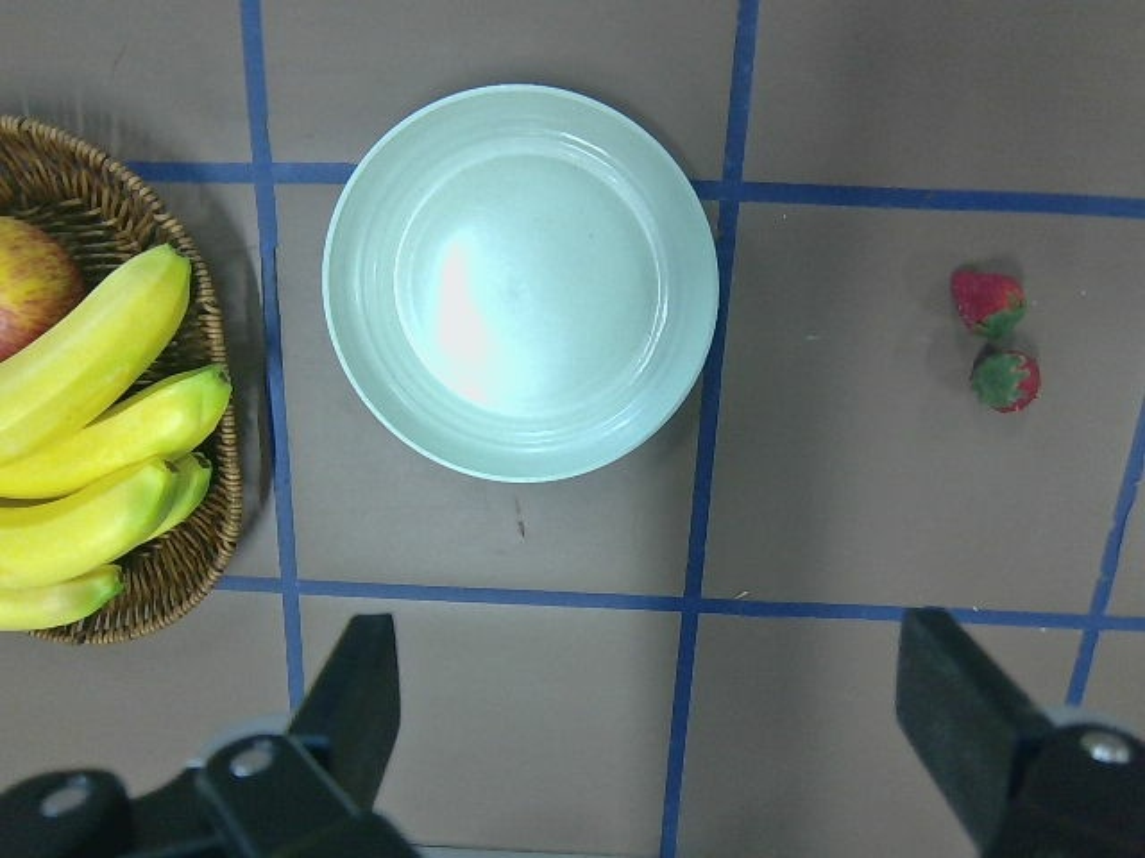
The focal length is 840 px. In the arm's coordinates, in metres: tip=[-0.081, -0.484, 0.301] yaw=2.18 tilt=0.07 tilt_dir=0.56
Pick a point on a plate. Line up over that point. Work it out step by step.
Plate: pixel (523, 285)
Going straight down, the gripper lands at: (622, 347)
Error right in the picture ≈ -0.051 m
Error up in the picture ≈ 0.033 m
Picture right, in the arm's axes = (cos(yaw), sin(yaw)) = (cos(2.18), sin(2.18)) = (-0.572, 0.820)
Picture up, in the arm's axes = (-sin(yaw), cos(yaw)) = (-0.820, -0.572)
Move = error right * picture right + error up * picture up = -0.051 * (-0.572, 0.820) + 0.033 * (-0.820, -0.572) = (0.002, -0.061) m
Target = tip + move = (-0.081, -0.484) + (0.002, -0.061) = (-0.079, -0.545) m
Length of the move = sqrt(0.002^2 + (-0.061)^2) = 0.061 m
Lined up to begin with (within 0.02 m)? 0.061 >= 0.02, so no
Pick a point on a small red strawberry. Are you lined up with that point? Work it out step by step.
Small red strawberry: pixel (988, 299)
Going straight down, the gripper lands at: (622, 347)
Error right in the picture ≈ 0.179 m
Error up in the picture ≈ 0.025 m
Picture right, in the arm's axes = (cos(yaw), sin(yaw)) = (cos(2.18), sin(2.18)) = (-0.572, 0.820)
Picture up, in the arm's axes = (-sin(yaw), cos(yaw)) = (-0.820, -0.572)
Move = error right * picture right + error up * picture up = 0.179 * (-0.572, 0.820) + 0.025 * (-0.820, -0.572) = (-0.123, 0.132) m
Target = tip + move = (-0.081, -0.484) + (-0.123, 0.132) = (-0.204, -0.352) m
Length of the move = sqrt((-0.123)^2 + 0.132^2) = 0.180 m
Lined up (within 0.02 m)? 0.180 >= 0.02, so no
